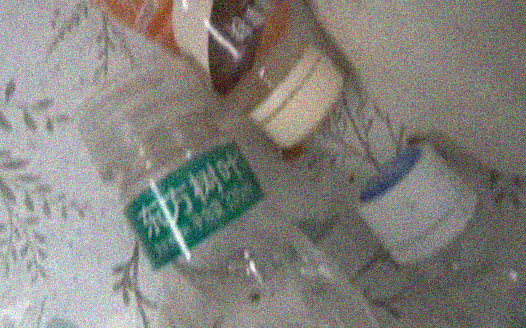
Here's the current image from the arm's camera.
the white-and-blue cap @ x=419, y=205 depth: 4.9 inches.
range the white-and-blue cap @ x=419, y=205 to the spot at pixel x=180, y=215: 2.6 inches.
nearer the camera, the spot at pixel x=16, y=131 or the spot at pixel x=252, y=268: The spot at pixel x=252, y=268.
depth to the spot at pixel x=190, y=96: 5.0 inches.
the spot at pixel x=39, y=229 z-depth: 6.2 inches.
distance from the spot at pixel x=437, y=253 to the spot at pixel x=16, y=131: 5.7 inches.
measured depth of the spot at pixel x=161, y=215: 4.6 inches.
